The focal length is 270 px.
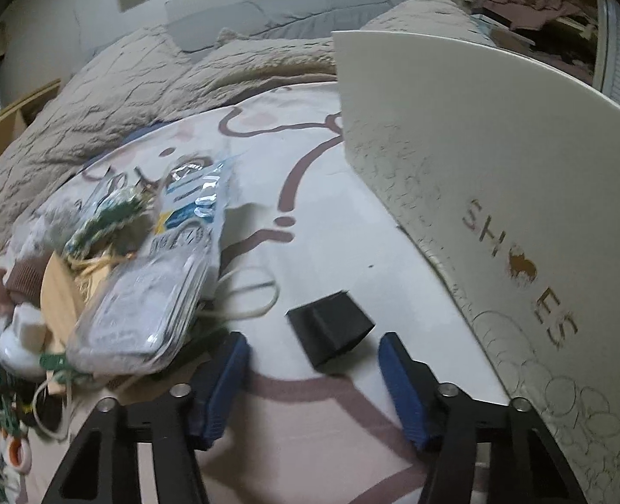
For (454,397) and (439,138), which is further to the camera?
(439,138)

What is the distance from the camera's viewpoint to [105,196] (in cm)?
18.3

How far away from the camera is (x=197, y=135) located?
31.0 centimetres

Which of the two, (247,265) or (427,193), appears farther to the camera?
(247,265)

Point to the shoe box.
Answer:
(508, 213)

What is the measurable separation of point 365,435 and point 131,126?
0.617m

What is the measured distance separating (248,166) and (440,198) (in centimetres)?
17.9

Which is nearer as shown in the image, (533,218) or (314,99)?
(533,218)

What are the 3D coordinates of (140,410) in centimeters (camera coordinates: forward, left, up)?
(6.3, 5.5, -5.0)

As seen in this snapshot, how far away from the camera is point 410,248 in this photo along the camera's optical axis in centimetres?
14.9

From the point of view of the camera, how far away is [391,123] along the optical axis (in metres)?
0.129

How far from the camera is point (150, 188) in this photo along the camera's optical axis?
0.226 meters

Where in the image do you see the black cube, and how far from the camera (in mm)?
[331,326], 103 mm

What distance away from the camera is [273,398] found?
0.339 feet

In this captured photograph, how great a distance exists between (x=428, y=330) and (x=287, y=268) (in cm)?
8.3

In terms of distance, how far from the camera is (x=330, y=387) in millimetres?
104

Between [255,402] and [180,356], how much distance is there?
46 millimetres

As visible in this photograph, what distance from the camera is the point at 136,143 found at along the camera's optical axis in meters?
0.328

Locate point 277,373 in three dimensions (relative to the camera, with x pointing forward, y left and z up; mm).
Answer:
(111, 15, -54)
